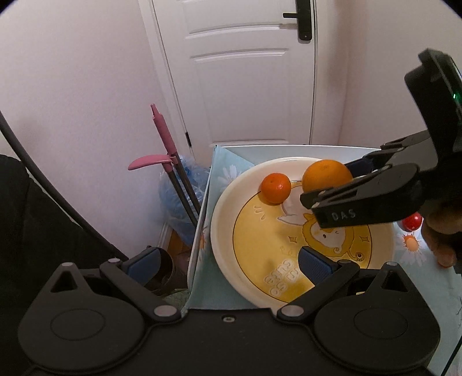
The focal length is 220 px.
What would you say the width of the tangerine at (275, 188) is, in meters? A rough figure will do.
Approx. 0.04 m.
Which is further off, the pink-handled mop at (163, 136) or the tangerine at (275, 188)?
The pink-handled mop.
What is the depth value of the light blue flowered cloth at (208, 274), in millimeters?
Approx. 202 mm.
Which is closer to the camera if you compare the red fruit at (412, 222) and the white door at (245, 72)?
The red fruit.
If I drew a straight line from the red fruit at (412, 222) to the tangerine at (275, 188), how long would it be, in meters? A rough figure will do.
Approx. 0.19 m.
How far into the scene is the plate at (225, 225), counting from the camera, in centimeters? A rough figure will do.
Approx. 23 cm.
